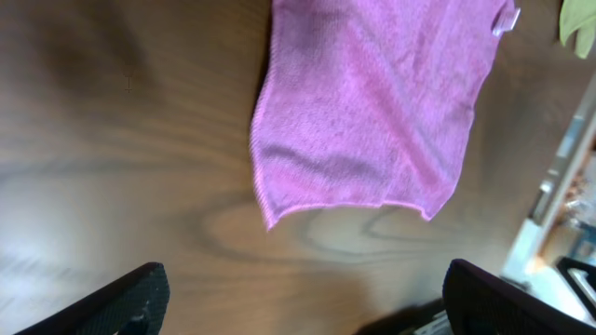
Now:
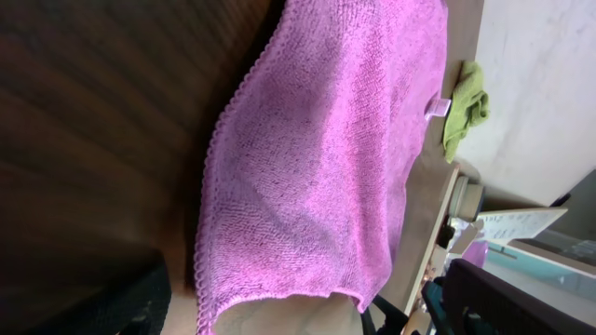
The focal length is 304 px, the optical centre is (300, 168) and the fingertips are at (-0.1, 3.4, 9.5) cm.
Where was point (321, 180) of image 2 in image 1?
[347, 130]
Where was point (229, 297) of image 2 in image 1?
[290, 205]
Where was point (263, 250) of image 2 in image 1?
[299, 180]
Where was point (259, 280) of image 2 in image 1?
[309, 196]
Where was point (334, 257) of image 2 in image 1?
[371, 179]
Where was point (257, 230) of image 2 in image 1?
[291, 169]
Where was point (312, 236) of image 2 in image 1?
[343, 168]
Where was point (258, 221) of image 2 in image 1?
[290, 165]
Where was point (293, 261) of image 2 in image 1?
[325, 184]
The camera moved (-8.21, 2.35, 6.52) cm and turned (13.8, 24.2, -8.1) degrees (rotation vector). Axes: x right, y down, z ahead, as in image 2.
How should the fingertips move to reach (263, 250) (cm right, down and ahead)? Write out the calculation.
Same point in image 1: (299, 180)
Lens distortion: small
Without the rotation = (299, 180) rotated by (-13.8, -24.2, 8.1) degrees = (151, 251)
Disparity in x = 151 - 263 = -112 px
Pixels from centre = 151 - 300 = -149 px
Depth = (focal length * move right - pixels from centre * move ahead) / disparity = (304 * (-8.21) - (-149) * 6.52) / (-112) = (-2495.84 - (-971.48)) / (-112) = -1524.36 / (-112) = 13.6 cm
Right of the camera = (x - centre x) * depth / focal length = (263 - 300) * 13.6 / 304 = -1.7 cm
Down from the camera = (y - centre y) * depth / focal length = (250 - 168) * 13.6 / 304 = 3.7 cm
Offset = (right, down, depth) - fingertips = (-1.7, 3.7, 13.6) - (-0.1, 3.4, 9.5) = (-1.6, 0.3, 4.1) cm
Would the fingertips close on that exact spot? no
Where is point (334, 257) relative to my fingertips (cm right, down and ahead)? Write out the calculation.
Same point in image 1: (371, 179)
Lens distortion: small
Without the rotation = (371, 179) rotated by (-13.8, -24.2, 8.1) degrees = (233, 256)
Disparity in x = 233 - 334 = -101 px
Pixels from centre = 233 - 300 = -67 px
Depth = (focal length * move right - pixels from centre * move ahead) / disparity = (304 * (-8.21) - (-67) * 6.52) / (-101) = (-2495.84 - (-436.84)) / (-101) = -2059 / (-101) = 20.4 cm
Right of the camera = (x - centre x) * depth / focal length = (334 - 300) * 20.4 / 304 = 2.3 cm
Down from the camera = (y - centre y) * depth / focal length = (257 - 168) * 20.4 / 304 = 6.0 cm
Offset = (right, down, depth) - fingertips = (2.3, 6.0, 20.4) - (-0.1, 3.4, 9.5) = (2.4, 2.6, 10.9) cm
Would the fingertips close on that exact spot? no
